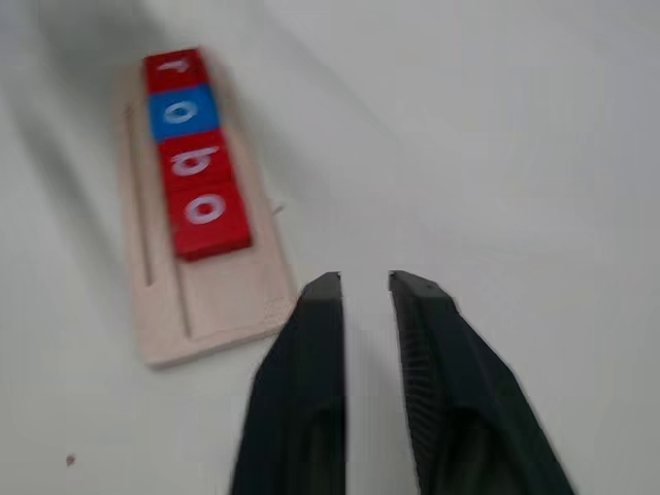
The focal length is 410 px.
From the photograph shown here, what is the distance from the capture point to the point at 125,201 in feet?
0.602

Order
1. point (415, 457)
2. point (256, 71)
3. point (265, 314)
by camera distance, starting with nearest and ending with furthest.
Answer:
point (415, 457)
point (265, 314)
point (256, 71)

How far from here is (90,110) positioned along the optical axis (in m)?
0.211

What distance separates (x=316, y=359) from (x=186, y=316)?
107 mm

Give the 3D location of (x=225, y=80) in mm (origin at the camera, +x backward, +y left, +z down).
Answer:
(-222, 54, -91)

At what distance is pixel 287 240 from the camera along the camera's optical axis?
0.593 ft

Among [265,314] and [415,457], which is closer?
[415,457]

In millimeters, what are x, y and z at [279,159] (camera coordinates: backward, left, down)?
(-201, 22, -43)

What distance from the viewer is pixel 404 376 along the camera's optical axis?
0.085m

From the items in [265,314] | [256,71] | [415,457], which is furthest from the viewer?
[256,71]

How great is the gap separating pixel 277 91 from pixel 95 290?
13.5 cm

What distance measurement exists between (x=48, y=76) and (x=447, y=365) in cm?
25.9

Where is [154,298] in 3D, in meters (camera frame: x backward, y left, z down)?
(-0.165, 0.069, 0.021)

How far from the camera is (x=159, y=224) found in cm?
17.6

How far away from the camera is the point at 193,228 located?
166 millimetres

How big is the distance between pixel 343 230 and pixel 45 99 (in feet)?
0.576

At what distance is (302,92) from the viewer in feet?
0.724

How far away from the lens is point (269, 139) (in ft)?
0.675

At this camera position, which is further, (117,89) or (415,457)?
(117,89)

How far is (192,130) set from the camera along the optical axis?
0.190 metres

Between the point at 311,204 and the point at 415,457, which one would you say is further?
the point at 311,204

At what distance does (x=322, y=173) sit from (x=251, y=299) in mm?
72

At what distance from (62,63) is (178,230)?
0.145 meters
